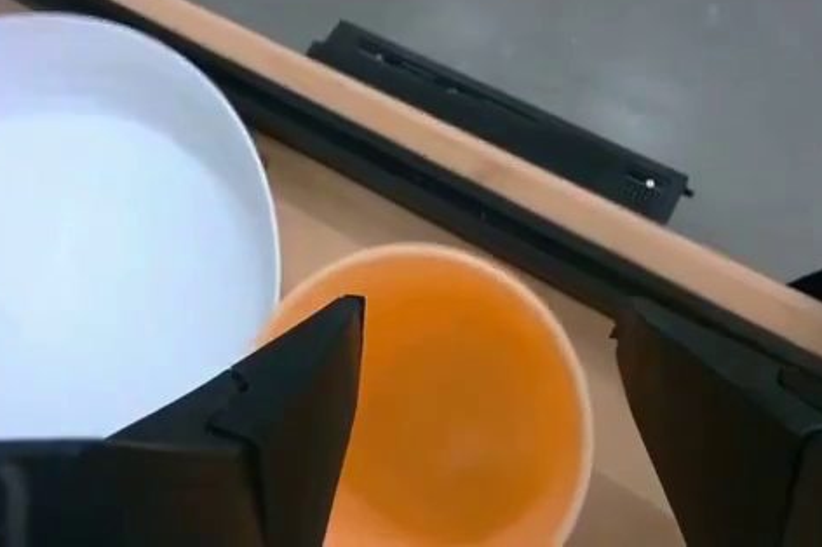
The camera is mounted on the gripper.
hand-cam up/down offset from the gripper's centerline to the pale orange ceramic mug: 62 millimetres down.
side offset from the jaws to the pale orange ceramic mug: 5 millimetres to the left.
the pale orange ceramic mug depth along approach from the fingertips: 36 millimetres.
